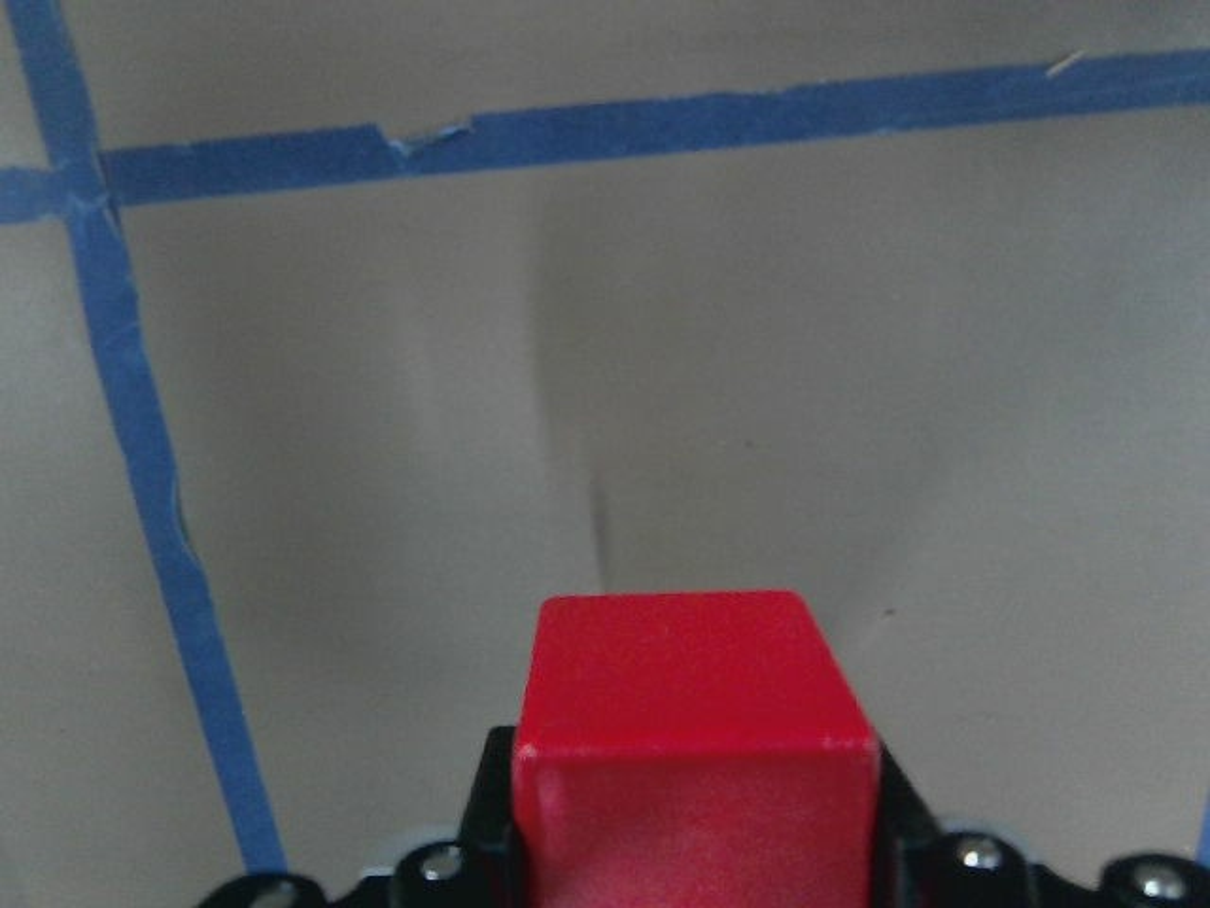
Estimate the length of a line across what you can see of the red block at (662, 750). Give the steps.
Physical size ≈ 5.0 cm
Edge pixels: (517, 750), (878, 750)
Size in pixels = 878 - 517 = 361 px
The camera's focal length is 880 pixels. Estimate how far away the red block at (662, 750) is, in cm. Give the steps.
Depth = focal length * physical size / size in pixels = 880 * 5.0 / 361 = 12.2 cm
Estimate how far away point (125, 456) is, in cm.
17.7
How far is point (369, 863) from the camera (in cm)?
21.7
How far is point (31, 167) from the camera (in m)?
0.157
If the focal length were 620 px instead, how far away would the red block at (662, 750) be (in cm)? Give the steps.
Depth = focal length * physical size / size in pixels = 620 * 5.0 / 361 = 8.6 cm
